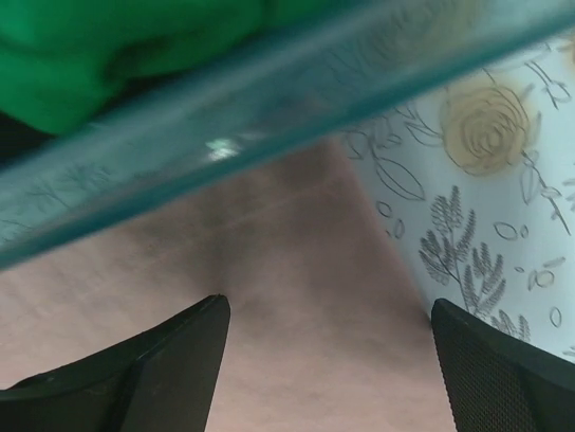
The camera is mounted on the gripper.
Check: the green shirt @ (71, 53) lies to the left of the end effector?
Yes.
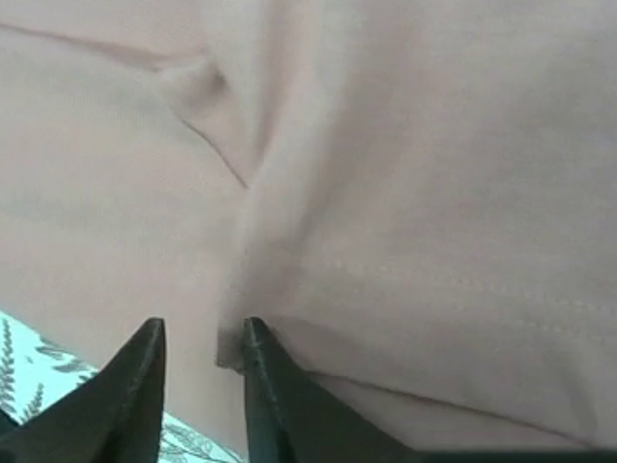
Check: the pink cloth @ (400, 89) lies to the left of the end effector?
No.
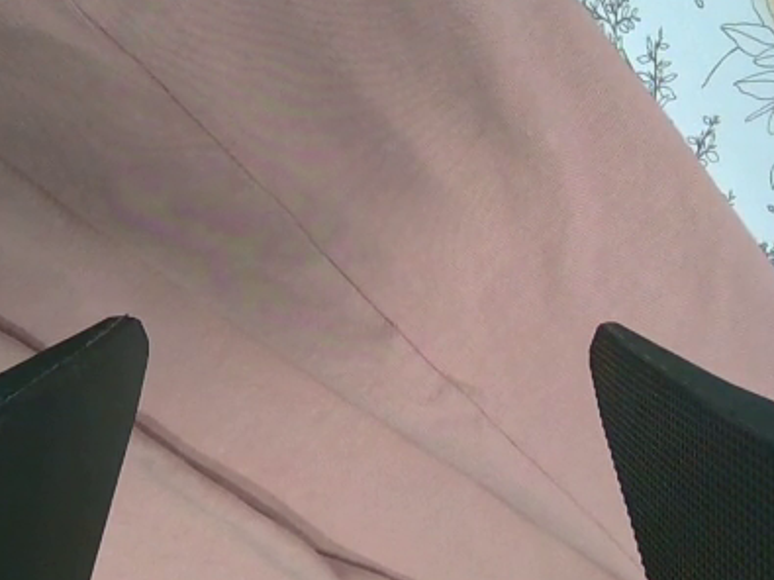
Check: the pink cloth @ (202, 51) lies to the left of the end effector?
Yes.
